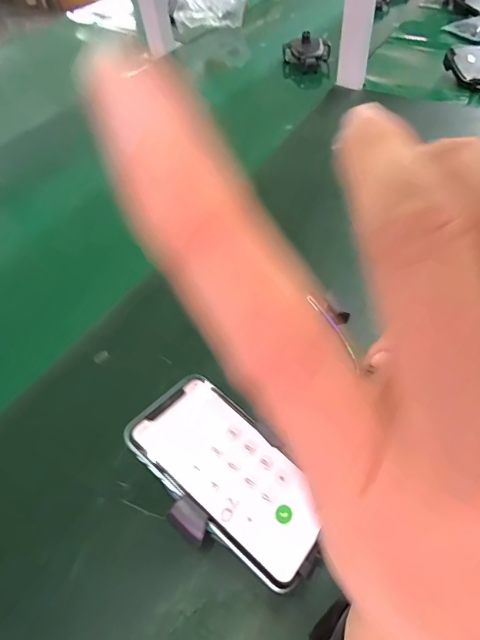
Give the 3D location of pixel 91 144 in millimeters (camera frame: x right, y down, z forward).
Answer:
(-241, -290, 699)

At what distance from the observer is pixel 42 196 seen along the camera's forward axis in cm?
64.9

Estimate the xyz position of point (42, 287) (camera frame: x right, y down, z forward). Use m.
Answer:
(-0.313, -0.051, 0.677)

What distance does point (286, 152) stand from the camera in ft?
1.907

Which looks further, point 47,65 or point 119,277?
point 47,65

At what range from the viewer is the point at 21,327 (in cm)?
66.7

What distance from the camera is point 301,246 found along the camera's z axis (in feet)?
2.097

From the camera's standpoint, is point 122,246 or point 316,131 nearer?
point 316,131

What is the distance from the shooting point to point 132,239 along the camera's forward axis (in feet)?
2.405

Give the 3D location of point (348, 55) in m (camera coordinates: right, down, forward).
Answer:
(0.194, -0.462, 0.698)

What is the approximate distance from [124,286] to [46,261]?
0.404 ft

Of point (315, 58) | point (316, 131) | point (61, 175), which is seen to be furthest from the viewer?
point (315, 58)

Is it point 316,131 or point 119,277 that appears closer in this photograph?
point 316,131

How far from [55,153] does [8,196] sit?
100mm

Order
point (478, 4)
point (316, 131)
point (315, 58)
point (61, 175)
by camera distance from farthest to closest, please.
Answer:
point (478, 4)
point (315, 58)
point (61, 175)
point (316, 131)

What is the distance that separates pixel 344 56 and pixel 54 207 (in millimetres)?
552

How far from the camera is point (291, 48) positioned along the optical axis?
800 mm

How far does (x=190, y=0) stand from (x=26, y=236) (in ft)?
2.224

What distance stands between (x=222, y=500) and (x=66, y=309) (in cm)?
53.0

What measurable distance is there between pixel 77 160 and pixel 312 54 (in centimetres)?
47.7

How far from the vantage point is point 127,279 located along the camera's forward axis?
0.725 meters

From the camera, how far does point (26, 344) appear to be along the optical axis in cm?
67.0

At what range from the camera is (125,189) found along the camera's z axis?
2.397 feet
